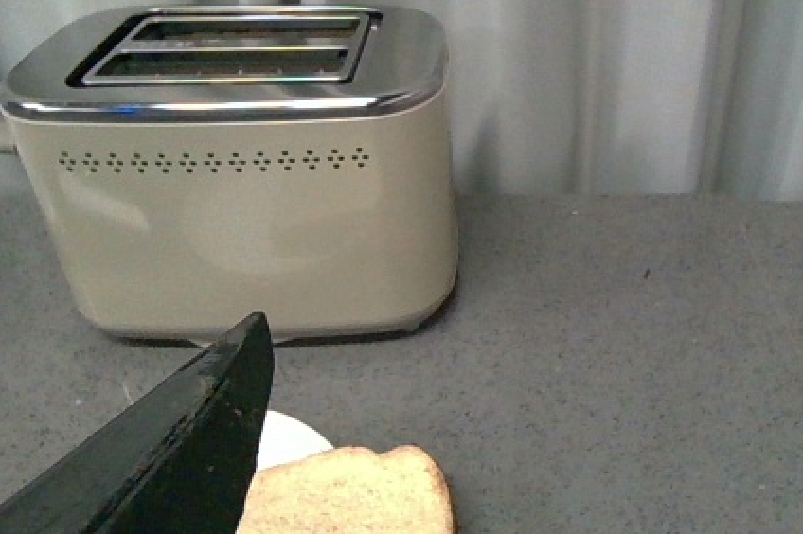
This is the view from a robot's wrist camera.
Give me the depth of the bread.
35.6 cm
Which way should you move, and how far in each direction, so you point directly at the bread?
8.5 cm to the left, then 25.7 cm down
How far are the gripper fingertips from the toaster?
36.0 cm
